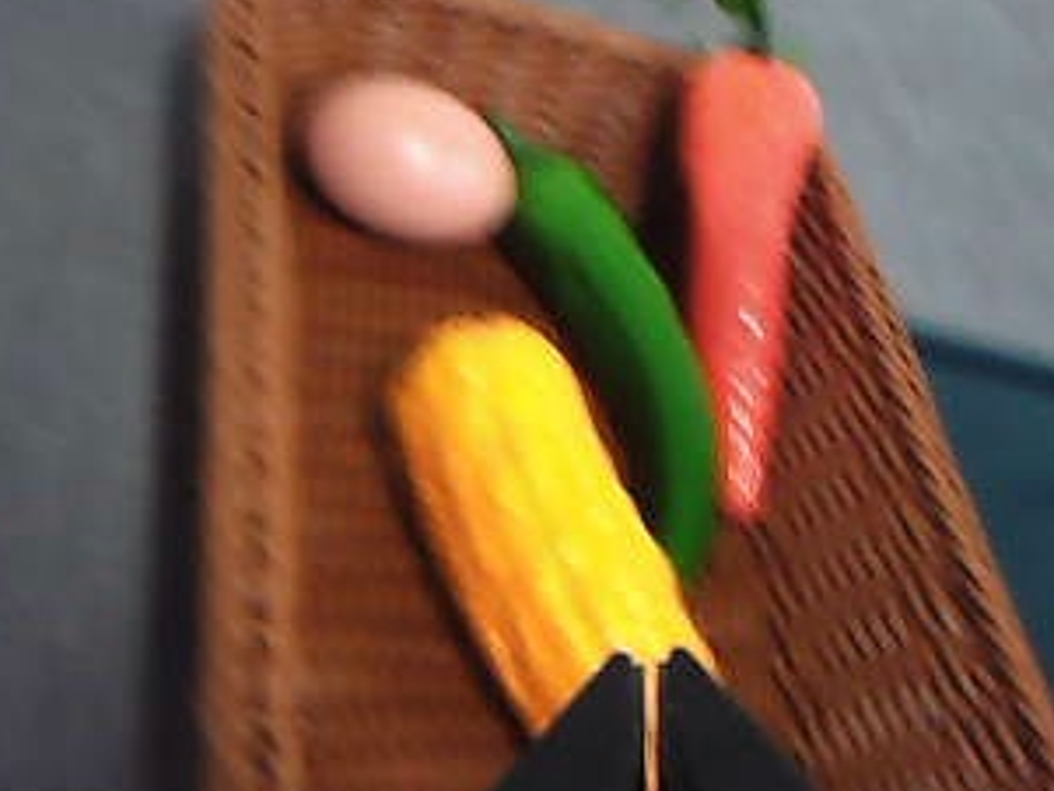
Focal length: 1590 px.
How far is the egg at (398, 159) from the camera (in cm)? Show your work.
Actual span ≈ 5.5 cm
Edge pixels: (306, 159), (505, 159)
Span in the image = 505 - 306 = 199 px
Depth = focal length · actual span / span in the image = 1590 · 5.5 / 199 = 43.9 cm
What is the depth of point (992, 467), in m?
0.54
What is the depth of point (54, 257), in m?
0.41
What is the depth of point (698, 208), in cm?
46.5
